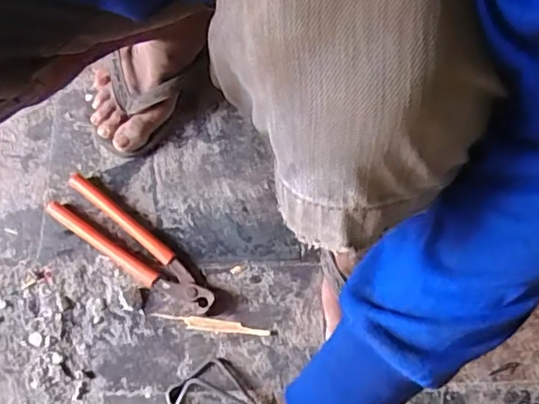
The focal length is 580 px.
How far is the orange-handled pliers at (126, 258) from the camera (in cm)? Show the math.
Edge pixels: (68, 182), (215, 299)
Physical span across the line of sight ≈ 21.0 cm
Apparent span = √((215 - 68)² + (299 - 182)²) = 188 px
Depth = focal length · physical span / apparent span = 580 · 21.0 / 188 = 64.8 cm
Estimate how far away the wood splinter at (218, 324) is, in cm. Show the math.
Edge pixels: (151, 315), (270, 334)
Physical span across the line of sight ≈ 13.0 cm
Apparent span = √((270 - 151)² + (334 - 315)²) = 121 px
Depth = focal length · physical span / apparent span = 580 · 13.0 / 121 = 62.3 cm
